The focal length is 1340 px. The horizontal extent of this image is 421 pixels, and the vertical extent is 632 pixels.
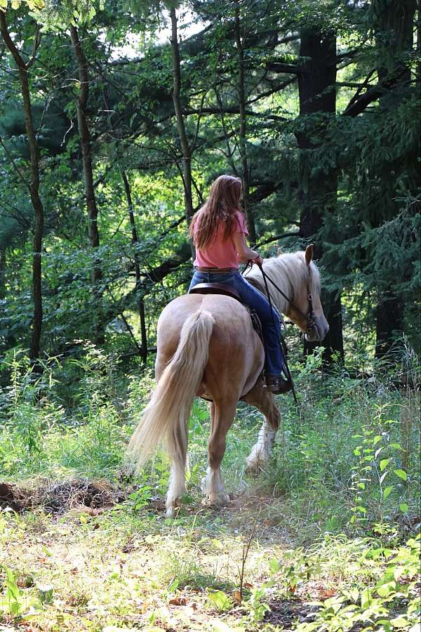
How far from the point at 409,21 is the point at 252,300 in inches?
335

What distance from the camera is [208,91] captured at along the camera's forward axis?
1137 inches

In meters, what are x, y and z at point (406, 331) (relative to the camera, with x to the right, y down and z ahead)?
(3.20, 0.26, 21.84)

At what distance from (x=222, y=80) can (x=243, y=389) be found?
653 inches

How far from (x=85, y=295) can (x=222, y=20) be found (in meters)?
5.91

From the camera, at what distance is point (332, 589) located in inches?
282

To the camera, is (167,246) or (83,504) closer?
(83,504)

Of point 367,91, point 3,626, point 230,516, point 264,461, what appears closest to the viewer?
point 3,626

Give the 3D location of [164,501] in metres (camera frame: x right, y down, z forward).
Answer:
(-0.38, 1.53, 11.07)

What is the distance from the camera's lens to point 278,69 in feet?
90.6

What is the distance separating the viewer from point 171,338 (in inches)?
406

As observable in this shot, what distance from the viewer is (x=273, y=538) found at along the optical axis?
903 cm

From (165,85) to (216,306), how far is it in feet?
59.3

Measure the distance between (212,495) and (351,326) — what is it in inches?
627

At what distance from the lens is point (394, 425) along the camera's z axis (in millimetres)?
12602

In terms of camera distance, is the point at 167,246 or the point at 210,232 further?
the point at 167,246

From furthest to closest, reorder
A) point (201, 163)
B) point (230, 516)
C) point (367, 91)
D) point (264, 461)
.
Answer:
point (201, 163) > point (367, 91) > point (264, 461) > point (230, 516)

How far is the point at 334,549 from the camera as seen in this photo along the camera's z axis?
773cm

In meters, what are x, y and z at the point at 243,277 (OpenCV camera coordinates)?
(0.31, -0.35, 12.30)

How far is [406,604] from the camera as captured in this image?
21.0ft

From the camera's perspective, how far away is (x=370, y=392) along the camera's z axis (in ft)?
46.6

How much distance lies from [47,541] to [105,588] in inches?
78.4
